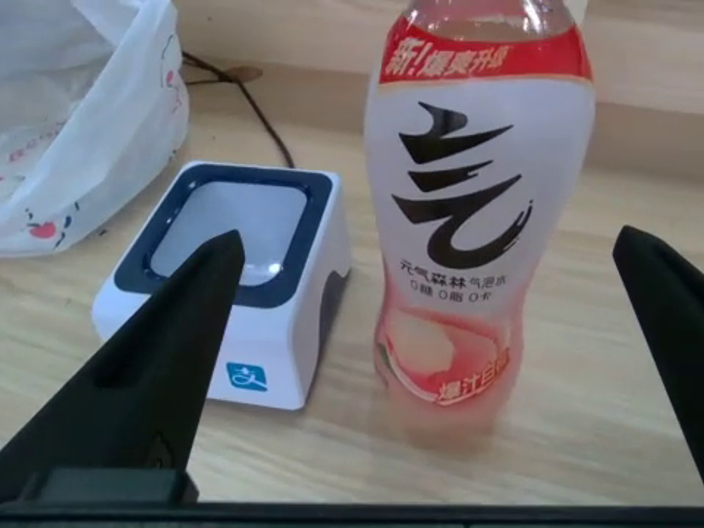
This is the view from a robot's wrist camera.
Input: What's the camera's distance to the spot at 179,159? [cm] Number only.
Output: 43.6
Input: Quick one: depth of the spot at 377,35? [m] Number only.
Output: 0.503
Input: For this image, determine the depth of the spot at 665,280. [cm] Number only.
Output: 9.5
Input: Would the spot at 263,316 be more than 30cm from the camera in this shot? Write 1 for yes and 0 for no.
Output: 0
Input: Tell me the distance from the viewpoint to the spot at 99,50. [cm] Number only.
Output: 52.0
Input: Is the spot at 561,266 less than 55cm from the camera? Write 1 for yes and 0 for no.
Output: 1
